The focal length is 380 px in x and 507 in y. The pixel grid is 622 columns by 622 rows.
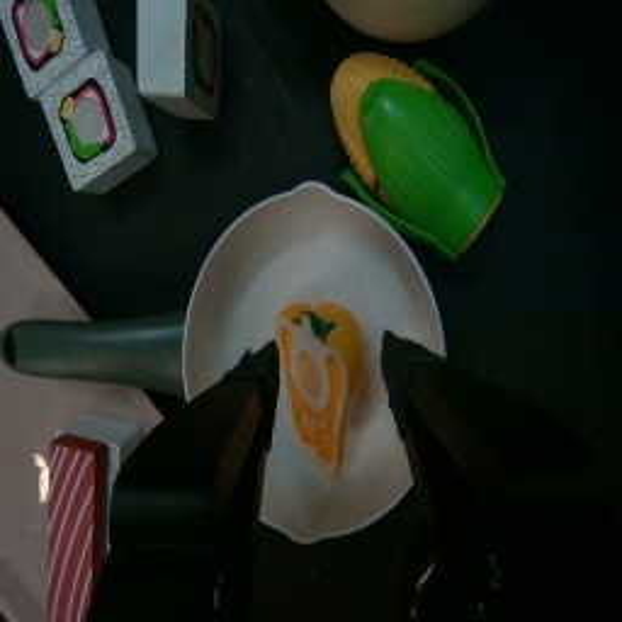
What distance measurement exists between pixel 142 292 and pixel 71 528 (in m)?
0.097

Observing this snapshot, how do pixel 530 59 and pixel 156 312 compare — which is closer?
pixel 530 59

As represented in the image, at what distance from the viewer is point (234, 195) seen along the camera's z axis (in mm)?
188

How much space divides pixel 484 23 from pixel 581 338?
115mm

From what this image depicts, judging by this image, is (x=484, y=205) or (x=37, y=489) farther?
(x=37, y=489)

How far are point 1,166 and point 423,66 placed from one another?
0.726 ft

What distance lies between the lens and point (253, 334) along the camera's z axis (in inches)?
7.27

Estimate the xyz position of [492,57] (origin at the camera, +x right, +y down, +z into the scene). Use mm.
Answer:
(79, -83, 166)

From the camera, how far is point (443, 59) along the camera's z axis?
16.8 cm

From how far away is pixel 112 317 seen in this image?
8.11 inches

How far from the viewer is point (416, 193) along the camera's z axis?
0.141 m

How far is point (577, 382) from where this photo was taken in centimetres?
17.6

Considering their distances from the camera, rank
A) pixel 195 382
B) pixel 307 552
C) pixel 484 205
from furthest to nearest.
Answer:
pixel 307 552, pixel 195 382, pixel 484 205

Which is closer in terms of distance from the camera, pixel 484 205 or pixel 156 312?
pixel 484 205

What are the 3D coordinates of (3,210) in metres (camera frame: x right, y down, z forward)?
(-0.170, -0.041, 0.207)

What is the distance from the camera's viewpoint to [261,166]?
0.184 metres

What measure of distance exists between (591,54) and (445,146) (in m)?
0.084

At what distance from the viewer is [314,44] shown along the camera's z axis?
0.573 ft

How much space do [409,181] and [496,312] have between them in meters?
0.073

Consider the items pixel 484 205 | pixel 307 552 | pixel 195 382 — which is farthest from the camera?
pixel 307 552

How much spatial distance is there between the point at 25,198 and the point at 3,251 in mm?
27

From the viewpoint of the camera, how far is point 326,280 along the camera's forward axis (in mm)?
179

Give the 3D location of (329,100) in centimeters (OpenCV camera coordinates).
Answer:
(0.7, -7.2, 17.6)
